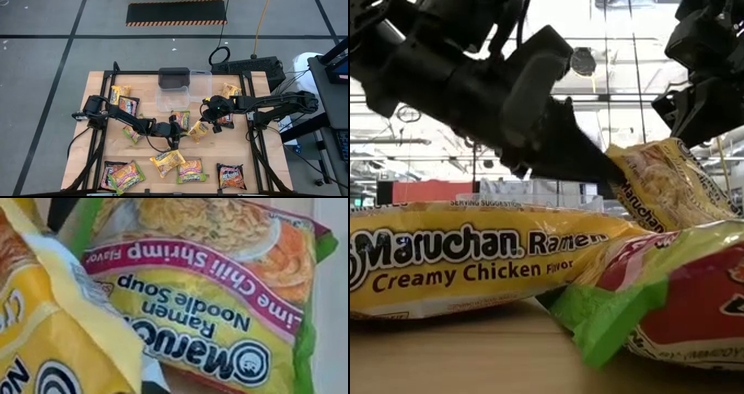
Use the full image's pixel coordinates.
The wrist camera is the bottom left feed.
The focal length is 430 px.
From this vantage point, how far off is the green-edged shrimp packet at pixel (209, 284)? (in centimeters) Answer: 22.3
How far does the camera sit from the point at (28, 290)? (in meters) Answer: 0.112
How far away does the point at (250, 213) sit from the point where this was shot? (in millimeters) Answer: 251
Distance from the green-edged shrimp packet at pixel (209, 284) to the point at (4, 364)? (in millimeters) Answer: 129
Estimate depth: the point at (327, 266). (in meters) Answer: 0.291
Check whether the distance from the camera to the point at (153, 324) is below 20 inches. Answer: Yes
